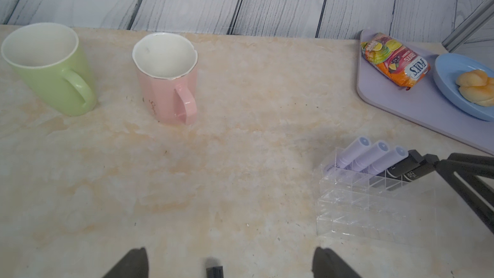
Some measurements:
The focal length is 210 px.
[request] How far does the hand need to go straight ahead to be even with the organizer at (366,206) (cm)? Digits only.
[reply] 18.1
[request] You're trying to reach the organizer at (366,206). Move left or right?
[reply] right
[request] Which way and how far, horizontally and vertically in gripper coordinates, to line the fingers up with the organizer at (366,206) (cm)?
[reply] right by 21.6, down by 15.1
